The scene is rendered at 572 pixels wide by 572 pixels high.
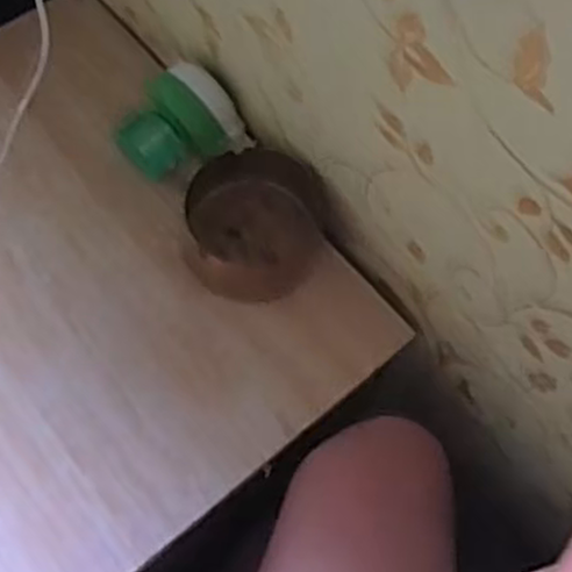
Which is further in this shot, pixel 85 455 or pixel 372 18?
pixel 85 455

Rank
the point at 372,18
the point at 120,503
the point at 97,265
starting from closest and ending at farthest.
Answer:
the point at 372,18 < the point at 120,503 < the point at 97,265

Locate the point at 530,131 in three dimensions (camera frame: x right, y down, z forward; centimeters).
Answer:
(11.3, -7.2, 40.5)

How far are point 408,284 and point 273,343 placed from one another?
0.319 feet

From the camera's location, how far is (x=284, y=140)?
0.596 metres

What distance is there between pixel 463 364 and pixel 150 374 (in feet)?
0.689

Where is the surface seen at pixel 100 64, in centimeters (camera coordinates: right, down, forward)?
(-14.3, -17.0, 65.7)

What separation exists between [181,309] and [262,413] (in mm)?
88

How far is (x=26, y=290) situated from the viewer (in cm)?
58.5

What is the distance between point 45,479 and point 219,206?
21.2cm

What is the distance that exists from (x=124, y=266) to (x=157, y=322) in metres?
0.047

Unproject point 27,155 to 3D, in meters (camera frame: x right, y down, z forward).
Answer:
(-0.184, -0.093, 0.610)

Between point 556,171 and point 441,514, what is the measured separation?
9.11 inches

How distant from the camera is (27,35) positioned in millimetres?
664

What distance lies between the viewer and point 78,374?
0.569 meters

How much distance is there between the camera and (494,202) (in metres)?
0.457

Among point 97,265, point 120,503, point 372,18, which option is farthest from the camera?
point 97,265

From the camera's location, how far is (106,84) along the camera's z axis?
0.650 m

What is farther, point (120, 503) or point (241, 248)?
point (241, 248)

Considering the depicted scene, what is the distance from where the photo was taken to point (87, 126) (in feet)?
2.072

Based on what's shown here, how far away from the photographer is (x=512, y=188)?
1.449 feet

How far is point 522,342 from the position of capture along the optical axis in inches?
20.29

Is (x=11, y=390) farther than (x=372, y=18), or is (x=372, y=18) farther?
(x=11, y=390)
